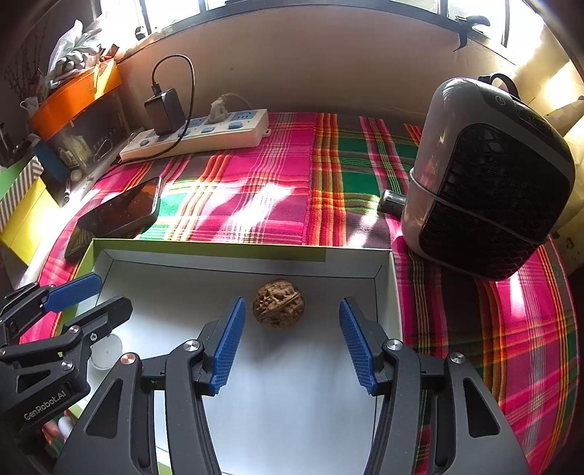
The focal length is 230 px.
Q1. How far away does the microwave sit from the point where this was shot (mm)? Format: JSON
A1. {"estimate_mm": null}

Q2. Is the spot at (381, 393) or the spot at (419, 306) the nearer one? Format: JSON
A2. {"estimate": "spot at (381, 393)"}

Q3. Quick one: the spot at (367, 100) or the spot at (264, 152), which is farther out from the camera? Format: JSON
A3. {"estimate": "spot at (367, 100)"}

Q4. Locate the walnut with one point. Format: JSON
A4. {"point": [279, 303]}

